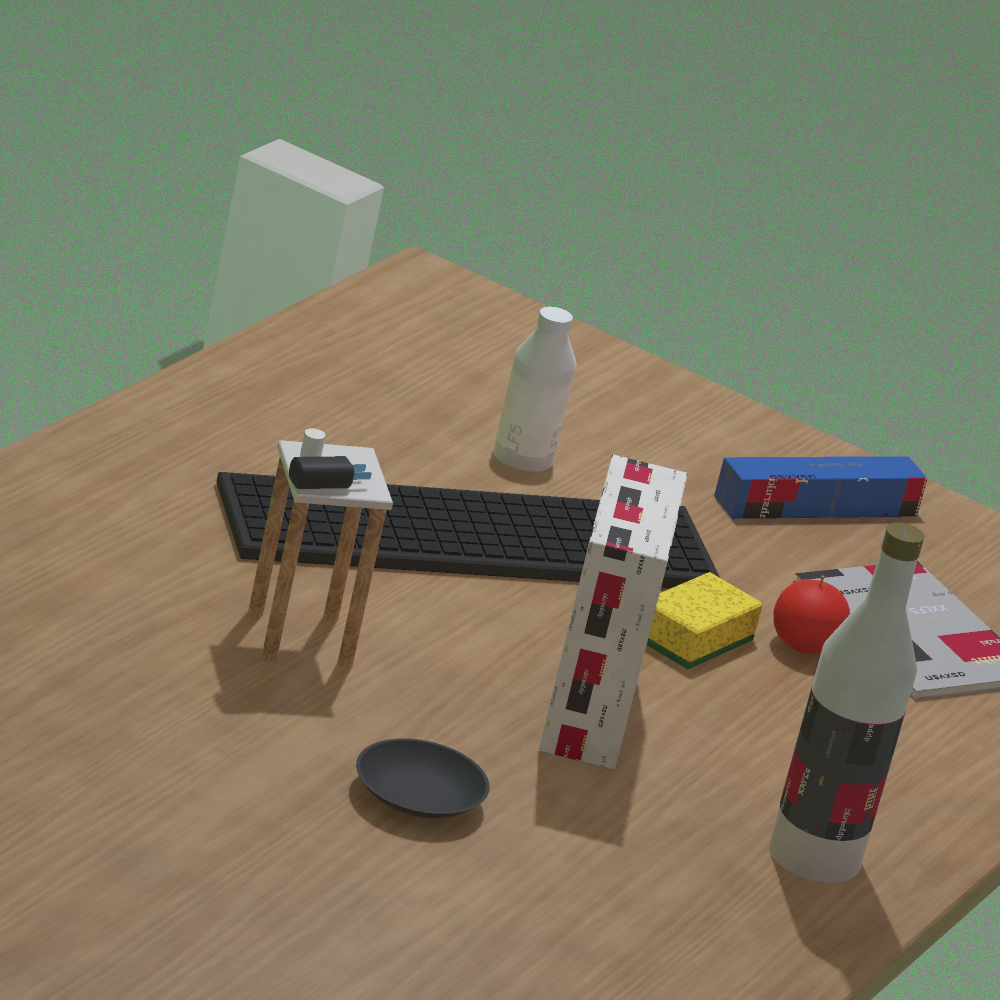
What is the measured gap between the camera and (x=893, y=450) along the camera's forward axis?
5.987m

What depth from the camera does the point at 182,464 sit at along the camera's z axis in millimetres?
3922

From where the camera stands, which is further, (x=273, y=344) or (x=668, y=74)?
(x=668, y=74)

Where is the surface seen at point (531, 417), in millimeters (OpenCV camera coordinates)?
(28, -75, 4019)

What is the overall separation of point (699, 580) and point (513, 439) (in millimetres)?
276

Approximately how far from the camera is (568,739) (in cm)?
360.8

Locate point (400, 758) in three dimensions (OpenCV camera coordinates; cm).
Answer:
(-7.9, 20.6, 354.5)

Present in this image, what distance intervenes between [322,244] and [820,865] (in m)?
2.072

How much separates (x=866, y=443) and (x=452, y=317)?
5.843 feet

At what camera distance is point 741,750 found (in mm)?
3684

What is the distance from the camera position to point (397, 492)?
12.866 feet

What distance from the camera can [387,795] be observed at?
11.493 feet

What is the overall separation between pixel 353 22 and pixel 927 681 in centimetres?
327.5

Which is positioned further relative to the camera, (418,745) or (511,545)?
(511,545)

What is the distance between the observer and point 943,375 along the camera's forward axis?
622.8 cm

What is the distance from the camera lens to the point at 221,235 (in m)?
6.150

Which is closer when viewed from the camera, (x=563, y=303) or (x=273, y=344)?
(x=273, y=344)
